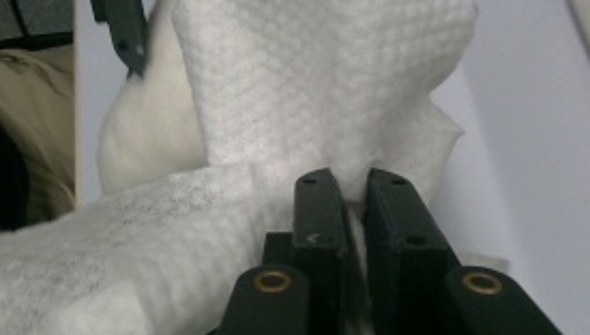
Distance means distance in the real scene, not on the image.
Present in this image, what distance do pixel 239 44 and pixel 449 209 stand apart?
0.562ft

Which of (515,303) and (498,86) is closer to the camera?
(515,303)

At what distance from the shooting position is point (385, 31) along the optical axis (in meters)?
0.10

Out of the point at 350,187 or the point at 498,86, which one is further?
the point at 498,86

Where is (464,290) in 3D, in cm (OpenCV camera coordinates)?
(2.5, 1.8, 6.8)

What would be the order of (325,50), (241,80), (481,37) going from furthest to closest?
1. (481,37)
2. (241,80)
3. (325,50)

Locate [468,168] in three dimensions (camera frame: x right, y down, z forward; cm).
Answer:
(10.1, 0.1, 26.7)

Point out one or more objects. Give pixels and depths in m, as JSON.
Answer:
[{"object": "white textured wipe", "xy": [320, 44], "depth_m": 0.114}]

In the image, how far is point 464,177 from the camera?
0.27 metres

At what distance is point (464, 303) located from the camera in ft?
0.21

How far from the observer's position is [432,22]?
0.11m

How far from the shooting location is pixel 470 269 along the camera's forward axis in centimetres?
7.4

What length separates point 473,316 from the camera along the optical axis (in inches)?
2.45

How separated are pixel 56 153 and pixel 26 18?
0.92 metres

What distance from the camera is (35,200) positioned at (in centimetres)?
37.4

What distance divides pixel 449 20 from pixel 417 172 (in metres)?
0.05

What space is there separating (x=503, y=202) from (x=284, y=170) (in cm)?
17.8

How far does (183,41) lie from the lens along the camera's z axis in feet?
0.46
